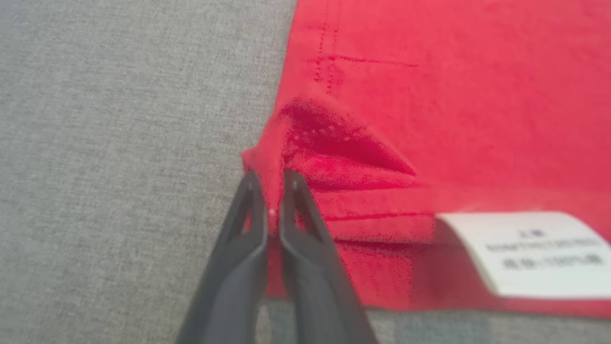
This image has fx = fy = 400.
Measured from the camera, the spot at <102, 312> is 112 mm away.
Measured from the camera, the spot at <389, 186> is 122 mm away.
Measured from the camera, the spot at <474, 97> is 143 mm away.
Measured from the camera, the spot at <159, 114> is 138 mm away.
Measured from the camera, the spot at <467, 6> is 166 mm away.
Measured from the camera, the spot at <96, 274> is 115 mm away.
